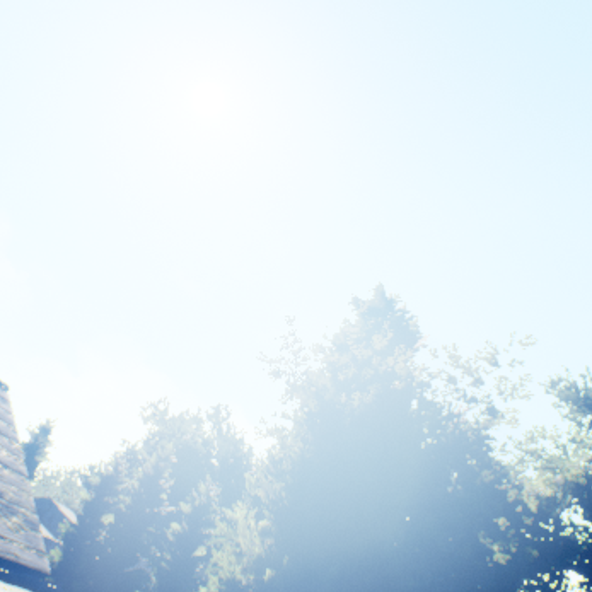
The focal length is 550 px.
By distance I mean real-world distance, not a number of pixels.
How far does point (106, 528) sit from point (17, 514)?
144ft

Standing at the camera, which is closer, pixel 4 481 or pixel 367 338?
pixel 4 481

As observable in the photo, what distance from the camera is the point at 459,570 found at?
155 feet

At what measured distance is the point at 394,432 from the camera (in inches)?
1051

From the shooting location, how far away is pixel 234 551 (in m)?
28.5

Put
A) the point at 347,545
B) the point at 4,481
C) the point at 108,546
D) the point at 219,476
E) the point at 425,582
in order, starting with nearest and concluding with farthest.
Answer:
the point at 4,481
the point at 347,545
the point at 108,546
the point at 425,582
the point at 219,476

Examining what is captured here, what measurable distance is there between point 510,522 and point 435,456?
23886 mm

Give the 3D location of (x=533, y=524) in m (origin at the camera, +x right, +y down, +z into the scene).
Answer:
(19.23, 18.84, 46.46)

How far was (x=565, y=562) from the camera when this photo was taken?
43.7 metres

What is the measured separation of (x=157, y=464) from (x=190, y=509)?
16.5 feet

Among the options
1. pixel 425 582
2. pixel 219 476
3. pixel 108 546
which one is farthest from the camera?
pixel 219 476

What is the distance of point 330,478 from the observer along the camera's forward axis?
30393 mm

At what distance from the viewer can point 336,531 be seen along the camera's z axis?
28.8 meters

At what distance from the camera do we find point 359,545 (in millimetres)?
30054

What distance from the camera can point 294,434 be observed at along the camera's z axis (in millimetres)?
31061

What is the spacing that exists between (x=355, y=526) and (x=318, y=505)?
88.7 inches

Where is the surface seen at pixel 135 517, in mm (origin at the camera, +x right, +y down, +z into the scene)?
(-13267, 18215, 44050)

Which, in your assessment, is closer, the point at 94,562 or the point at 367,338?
the point at 367,338

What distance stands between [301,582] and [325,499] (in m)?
4.24

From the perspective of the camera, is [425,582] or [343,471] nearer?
[343,471]

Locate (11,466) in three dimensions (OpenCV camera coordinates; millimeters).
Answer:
(-4256, 2551, 7870)

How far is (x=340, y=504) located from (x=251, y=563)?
5.38m

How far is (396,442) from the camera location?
2634cm
